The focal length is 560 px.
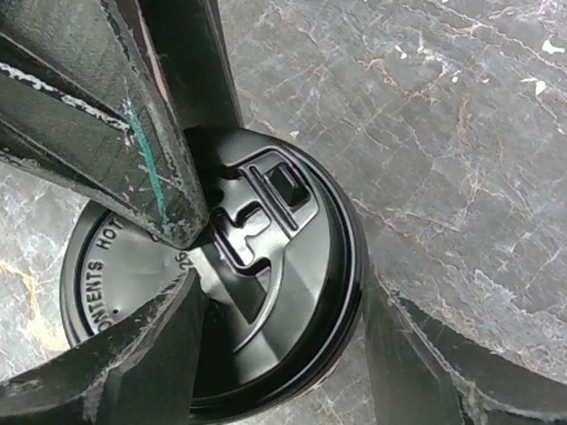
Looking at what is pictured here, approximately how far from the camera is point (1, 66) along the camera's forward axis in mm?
136

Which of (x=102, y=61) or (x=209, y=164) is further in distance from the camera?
(x=209, y=164)

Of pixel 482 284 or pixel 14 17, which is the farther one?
pixel 482 284

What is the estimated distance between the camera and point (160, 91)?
0.462 feet

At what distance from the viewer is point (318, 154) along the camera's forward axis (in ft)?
0.968

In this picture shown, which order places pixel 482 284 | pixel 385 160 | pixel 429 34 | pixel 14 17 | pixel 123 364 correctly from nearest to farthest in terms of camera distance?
pixel 123 364, pixel 14 17, pixel 482 284, pixel 385 160, pixel 429 34

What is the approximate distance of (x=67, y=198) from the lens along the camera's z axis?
1.036ft

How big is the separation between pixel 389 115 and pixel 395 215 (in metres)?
0.057

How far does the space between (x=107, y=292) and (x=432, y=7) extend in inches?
9.74

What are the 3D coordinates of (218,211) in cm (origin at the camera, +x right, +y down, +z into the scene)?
(-1.9, 0.0, 16.3)

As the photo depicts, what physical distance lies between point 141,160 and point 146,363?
70mm

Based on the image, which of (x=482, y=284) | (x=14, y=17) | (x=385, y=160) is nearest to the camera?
(x=14, y=17)

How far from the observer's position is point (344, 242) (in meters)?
0.153

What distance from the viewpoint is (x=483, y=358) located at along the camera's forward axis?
8.9 centimetres

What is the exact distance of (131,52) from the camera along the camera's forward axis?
0.135m

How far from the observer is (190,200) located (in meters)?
0.152

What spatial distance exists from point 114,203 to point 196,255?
2.7 centimetres

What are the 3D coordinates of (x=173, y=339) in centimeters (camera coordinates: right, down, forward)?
(-2.2, 2.5, 11.1)

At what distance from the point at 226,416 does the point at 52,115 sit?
3.52 inches

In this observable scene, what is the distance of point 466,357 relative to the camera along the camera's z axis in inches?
3.52

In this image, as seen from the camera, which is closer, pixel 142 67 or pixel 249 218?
pixel 142 67

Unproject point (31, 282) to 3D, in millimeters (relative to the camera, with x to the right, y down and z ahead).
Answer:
(-136, 38, 301)

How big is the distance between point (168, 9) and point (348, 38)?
0.160 meters
